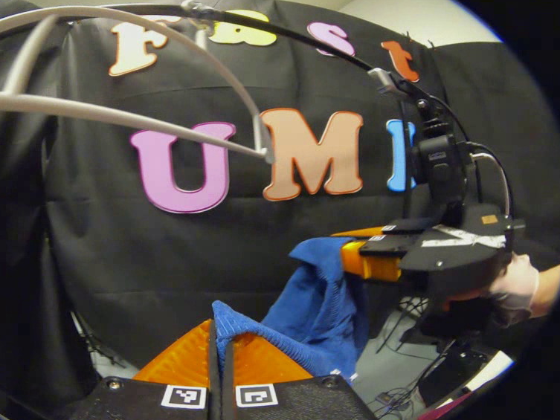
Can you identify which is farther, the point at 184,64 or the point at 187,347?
the point at 184,64

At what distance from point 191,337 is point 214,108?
0.630 meters

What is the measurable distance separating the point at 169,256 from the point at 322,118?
66.4 centimetres

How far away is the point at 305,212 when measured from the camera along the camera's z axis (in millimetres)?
730

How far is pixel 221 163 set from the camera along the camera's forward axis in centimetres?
63.5

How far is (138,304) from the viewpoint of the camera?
65.3cm

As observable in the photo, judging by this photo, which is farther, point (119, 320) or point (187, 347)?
point (119, 320)

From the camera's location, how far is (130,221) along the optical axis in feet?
1.963

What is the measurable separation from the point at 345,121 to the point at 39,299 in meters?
1.176

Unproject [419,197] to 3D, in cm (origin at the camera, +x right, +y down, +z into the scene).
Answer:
(48.9, -5.0, 72.4)

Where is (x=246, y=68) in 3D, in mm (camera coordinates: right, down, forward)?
(-67, -463, 568)

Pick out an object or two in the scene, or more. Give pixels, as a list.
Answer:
- empty white hanger (101, 102)
- black rail (285, 31)
- blue garment (320, 314)
- stand (451, 375)

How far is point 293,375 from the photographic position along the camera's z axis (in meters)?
0.079

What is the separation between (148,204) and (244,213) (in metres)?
0.284

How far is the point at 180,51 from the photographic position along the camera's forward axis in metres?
0.510

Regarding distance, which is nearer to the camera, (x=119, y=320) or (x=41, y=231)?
(x=41, y=231)

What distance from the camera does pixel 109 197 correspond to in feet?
1.853

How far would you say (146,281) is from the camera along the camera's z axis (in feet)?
2.121
